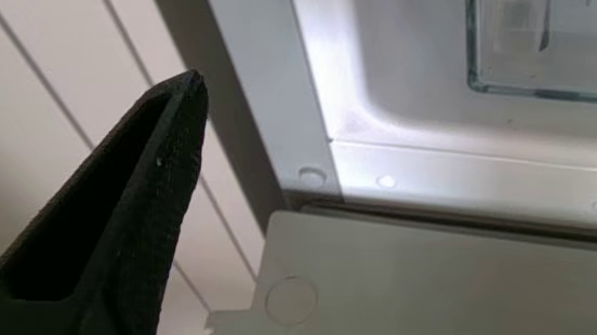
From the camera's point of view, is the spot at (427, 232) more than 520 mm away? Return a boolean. False
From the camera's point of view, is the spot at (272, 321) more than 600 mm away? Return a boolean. False
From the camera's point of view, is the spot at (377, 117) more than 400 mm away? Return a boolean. False
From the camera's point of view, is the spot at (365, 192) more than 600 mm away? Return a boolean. False
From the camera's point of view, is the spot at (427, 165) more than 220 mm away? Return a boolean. True
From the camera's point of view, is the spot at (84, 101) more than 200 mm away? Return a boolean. True
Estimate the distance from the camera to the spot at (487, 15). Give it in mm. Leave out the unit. 260
